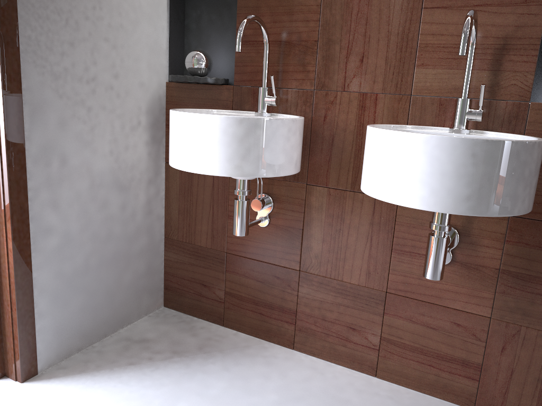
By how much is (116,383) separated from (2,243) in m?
0.56

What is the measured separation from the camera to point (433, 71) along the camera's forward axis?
1.36 meters

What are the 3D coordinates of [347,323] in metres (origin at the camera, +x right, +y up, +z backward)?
(0.27, -0.42, -1.64)

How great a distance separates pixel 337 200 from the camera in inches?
62.0

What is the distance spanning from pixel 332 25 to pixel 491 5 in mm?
458

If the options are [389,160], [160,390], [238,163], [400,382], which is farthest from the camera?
[400,382]

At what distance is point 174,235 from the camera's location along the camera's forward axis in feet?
6.38

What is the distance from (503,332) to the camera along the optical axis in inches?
55.0

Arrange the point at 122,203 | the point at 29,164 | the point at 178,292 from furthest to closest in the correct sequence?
the point at 178,292, the point at 122,203, the point at 29,164

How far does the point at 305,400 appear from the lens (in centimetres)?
147

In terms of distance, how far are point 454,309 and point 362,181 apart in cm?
57

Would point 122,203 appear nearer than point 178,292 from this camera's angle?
Yes

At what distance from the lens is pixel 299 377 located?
160 cm

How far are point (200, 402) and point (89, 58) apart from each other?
1135 mm

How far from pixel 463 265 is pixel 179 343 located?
105cm

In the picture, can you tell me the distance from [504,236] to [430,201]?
1.53ft

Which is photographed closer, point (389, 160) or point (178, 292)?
point (389, 160)

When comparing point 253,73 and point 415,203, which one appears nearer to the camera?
point 415,203

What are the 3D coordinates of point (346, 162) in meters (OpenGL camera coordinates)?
(0.25, 0.13, -1.54)

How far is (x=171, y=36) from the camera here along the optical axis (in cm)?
181

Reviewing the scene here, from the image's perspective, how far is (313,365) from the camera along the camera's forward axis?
1674 millimetres

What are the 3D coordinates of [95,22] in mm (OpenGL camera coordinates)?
(-562, 577, -1499)

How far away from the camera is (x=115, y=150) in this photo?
1.66 meters
